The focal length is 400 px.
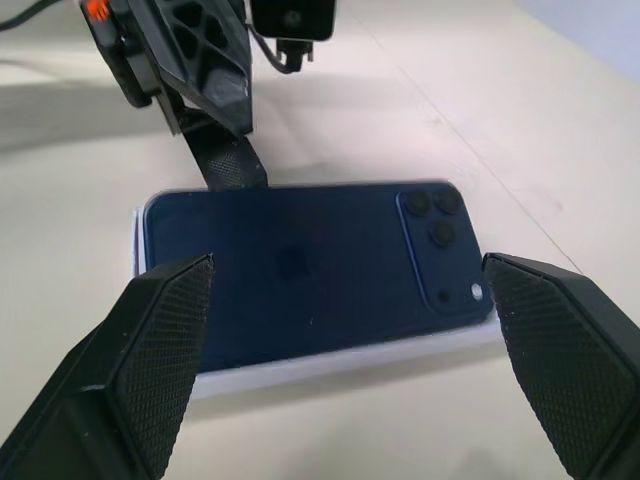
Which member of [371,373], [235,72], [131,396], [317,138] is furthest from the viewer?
[317,138]

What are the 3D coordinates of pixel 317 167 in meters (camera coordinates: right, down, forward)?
(0.002, -0.051, 0.280)

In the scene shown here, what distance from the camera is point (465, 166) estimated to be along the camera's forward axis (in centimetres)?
31.6

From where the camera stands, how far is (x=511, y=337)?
0.09m

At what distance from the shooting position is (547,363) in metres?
0.07

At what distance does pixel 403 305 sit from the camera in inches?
7.33

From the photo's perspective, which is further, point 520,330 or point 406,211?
point 406,211

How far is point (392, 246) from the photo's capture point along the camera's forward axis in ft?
0.65

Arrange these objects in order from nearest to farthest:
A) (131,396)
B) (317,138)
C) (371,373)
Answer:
(131,396) → (371,373) → (317,138)

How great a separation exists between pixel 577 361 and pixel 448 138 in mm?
304

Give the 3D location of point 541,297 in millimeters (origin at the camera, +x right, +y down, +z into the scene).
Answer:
(45, 11, 77)

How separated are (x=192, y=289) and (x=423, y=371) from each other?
0.429ft

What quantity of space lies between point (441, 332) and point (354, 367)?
47mm

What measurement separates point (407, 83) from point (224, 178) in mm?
273

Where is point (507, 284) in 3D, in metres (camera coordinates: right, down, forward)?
(0.044, 0.010, 0.090)

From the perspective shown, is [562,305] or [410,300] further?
[410,300]

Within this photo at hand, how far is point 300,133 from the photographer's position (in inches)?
12.08

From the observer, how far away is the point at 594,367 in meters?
0.06

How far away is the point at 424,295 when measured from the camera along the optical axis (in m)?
0.19

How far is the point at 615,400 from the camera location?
59 mm

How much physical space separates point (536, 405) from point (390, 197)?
0.15m

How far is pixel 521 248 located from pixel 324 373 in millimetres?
164

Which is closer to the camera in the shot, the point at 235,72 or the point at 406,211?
the point at 235,72
